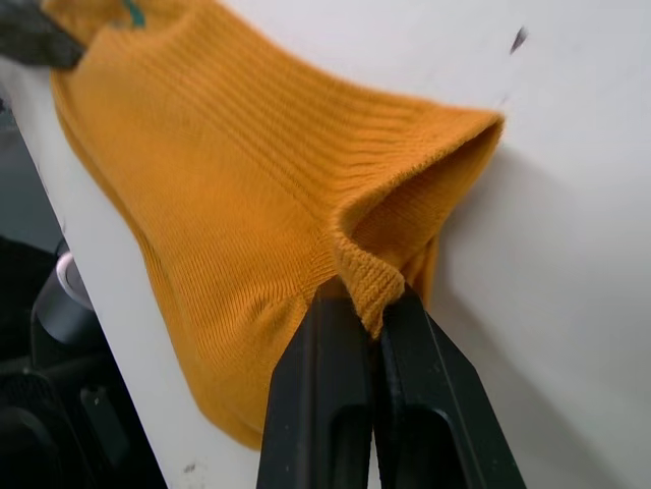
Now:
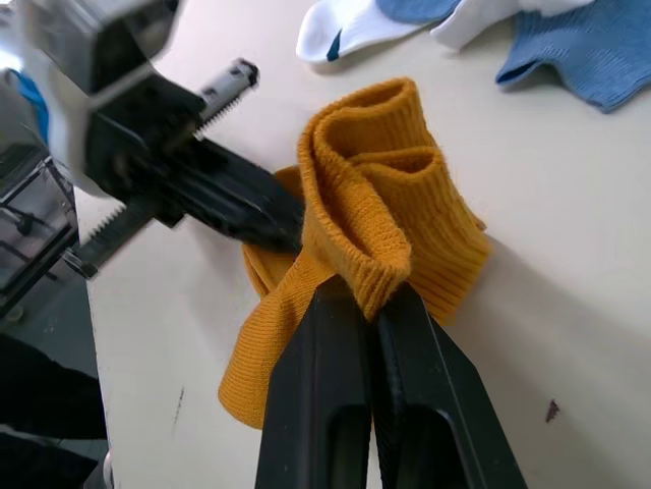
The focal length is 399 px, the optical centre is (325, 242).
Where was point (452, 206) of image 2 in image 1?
moved
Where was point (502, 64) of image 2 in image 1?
out of view
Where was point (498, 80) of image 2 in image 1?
out of view
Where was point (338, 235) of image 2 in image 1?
moved
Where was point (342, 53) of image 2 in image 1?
out of view
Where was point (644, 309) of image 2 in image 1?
out of view
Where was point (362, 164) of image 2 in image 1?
moved
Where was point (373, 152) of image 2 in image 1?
moved
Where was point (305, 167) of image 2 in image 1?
moved
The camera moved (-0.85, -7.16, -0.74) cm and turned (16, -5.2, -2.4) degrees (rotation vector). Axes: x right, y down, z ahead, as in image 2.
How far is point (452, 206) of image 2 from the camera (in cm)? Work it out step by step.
Same point in image 1: it moved, so can't triangulate
Depth ≈ 10.5 cm
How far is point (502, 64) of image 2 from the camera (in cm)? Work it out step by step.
Same point in image 1: out of view, so can't triangulate
Depth ≈ 20.1 cm
